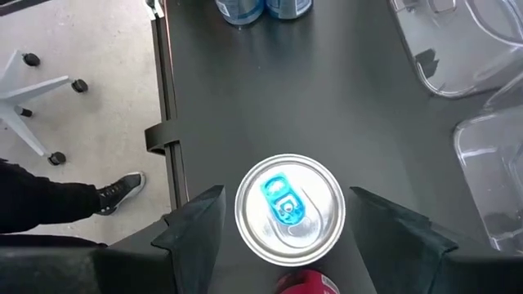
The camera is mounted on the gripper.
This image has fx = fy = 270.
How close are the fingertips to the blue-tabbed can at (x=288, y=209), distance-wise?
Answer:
~0.9 inches
